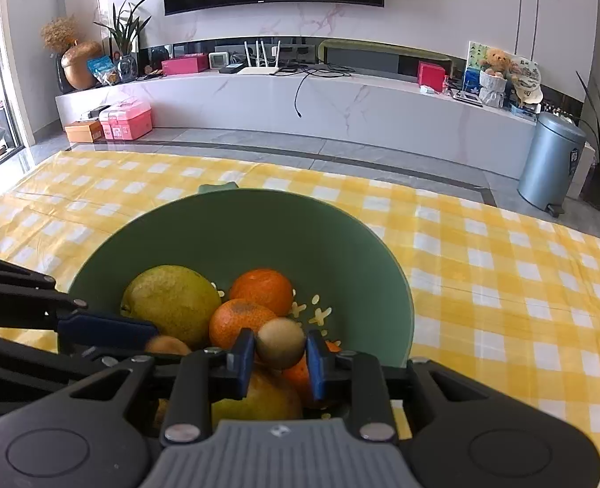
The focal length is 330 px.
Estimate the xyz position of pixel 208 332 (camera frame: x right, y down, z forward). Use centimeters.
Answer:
(-5.7, 5.5, 19.6)

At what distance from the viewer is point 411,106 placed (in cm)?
135.9

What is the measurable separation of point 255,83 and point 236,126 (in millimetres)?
270

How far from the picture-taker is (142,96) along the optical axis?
5.494ft

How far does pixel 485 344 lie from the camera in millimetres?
229

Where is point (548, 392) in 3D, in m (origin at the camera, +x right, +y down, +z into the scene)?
(0.201, 0.114, 0.187)

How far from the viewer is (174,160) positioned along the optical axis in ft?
1.531

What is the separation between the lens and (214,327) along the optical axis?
0.186 m

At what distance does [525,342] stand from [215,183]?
387mm

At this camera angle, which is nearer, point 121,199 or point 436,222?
point 436,222

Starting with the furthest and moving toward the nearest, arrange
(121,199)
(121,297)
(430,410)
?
(121,199), (121,297), (430,410)

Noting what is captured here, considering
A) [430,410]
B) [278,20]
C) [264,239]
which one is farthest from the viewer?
[278,20]

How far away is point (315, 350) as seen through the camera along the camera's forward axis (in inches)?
4.58

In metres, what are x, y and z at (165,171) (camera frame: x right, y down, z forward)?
(-0.192, -0.106, 0.441)

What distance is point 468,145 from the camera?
54.26 inches

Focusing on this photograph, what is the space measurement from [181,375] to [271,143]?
1551 mm

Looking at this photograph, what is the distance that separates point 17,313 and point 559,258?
492 millimetres

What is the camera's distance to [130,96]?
5.564 ft

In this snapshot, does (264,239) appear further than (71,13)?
No

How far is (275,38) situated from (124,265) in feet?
5.759

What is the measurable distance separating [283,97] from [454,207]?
52.30 inches

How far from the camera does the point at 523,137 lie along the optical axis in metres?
1.242

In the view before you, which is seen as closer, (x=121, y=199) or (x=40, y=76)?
(x=121, y=199)
